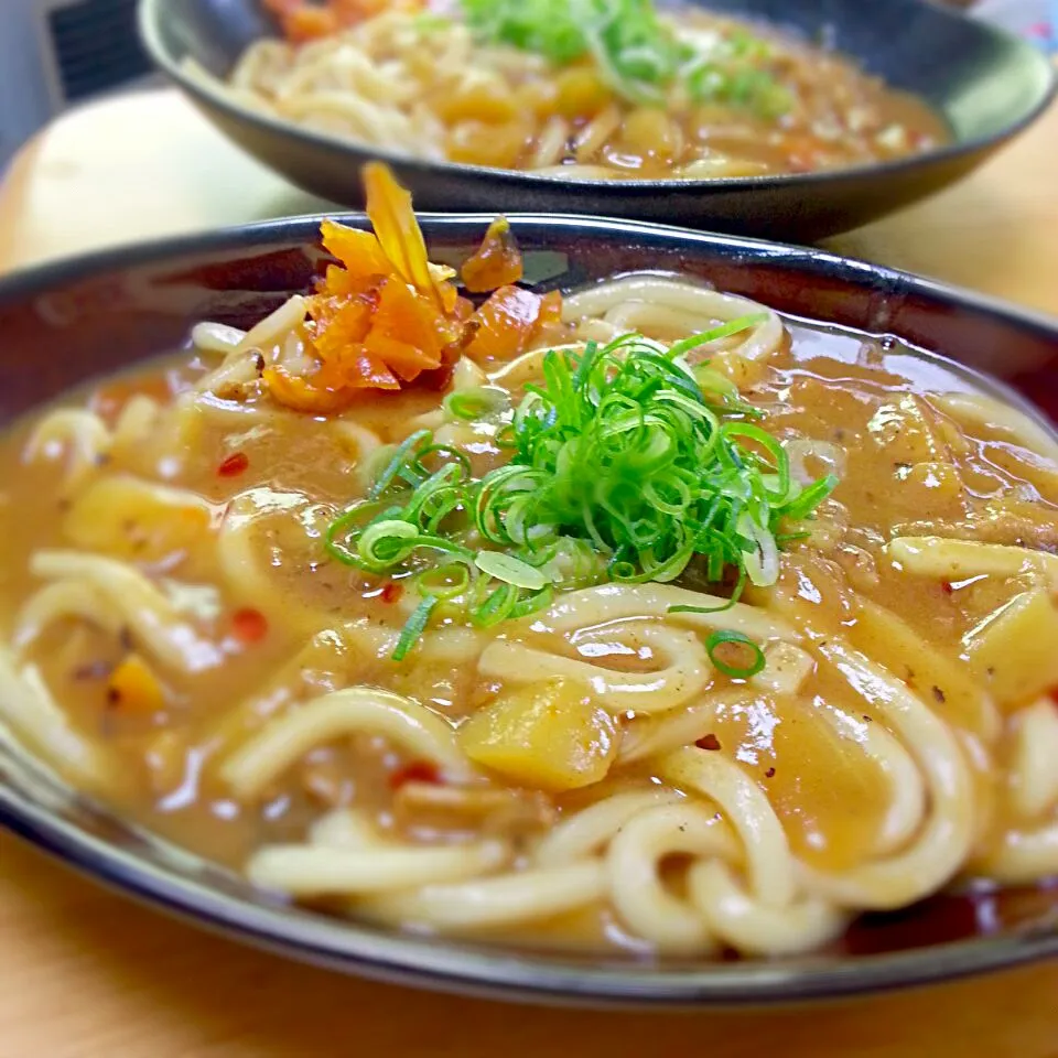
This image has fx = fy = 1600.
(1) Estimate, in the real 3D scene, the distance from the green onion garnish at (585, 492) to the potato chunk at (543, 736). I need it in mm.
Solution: 43 mm.
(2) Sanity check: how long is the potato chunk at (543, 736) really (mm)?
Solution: 23 mm.
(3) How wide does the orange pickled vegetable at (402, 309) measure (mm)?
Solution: 50 mm.
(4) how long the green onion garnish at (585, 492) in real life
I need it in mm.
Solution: 81 mm.
